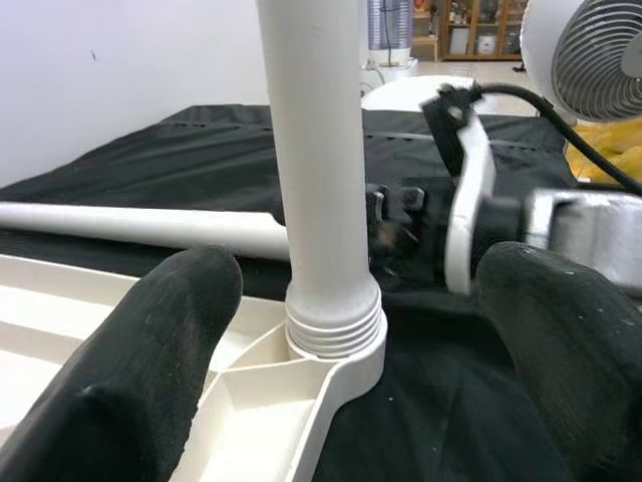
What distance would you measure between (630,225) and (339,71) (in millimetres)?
154

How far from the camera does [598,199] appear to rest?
0.192 metres

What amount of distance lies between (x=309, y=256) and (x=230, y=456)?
0.338ft

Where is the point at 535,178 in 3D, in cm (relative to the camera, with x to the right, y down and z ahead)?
(22.5, -5.6, 41.9)

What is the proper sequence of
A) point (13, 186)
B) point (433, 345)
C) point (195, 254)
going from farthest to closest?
1. point (13, 186)
2. point (433, 345)
3. point (195, 254)

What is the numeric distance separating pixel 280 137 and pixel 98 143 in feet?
1.756

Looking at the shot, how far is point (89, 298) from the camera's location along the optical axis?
0.915 feet

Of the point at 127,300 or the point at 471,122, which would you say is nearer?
the point at 127,300

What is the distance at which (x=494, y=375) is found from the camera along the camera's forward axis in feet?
0.731

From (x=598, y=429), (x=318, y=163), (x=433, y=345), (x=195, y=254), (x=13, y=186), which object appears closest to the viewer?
(x=598, y=429)

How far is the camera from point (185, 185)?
43.9 centimetres

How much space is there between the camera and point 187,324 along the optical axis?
0.072 metres

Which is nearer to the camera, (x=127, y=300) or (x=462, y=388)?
(x=127, y=300)

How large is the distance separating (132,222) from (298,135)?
0.721 feet

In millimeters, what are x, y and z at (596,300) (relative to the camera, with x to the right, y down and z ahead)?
(47, 12, 67)

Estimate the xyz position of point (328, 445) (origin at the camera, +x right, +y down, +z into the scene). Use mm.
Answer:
(3, 108, 198)

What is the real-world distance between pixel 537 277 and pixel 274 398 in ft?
0.539

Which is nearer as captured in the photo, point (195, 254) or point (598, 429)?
point (598, 429)

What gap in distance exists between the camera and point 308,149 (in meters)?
0.180

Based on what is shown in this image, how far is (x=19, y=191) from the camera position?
447 mm

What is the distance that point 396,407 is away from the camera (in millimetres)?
212

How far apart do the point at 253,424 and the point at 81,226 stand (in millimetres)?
255

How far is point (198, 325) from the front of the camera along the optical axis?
0.077m
